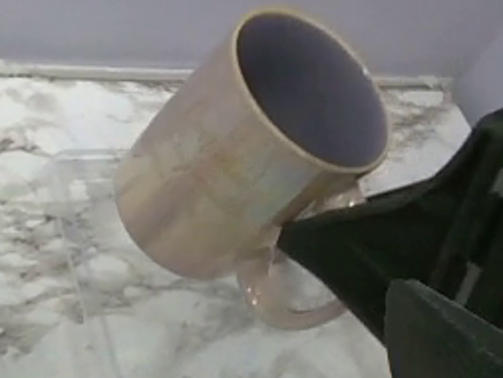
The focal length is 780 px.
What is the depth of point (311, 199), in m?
0.33
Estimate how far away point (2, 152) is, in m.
0.62
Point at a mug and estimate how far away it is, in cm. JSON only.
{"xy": [209, 170], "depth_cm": 33.4}
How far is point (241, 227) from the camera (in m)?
0.34
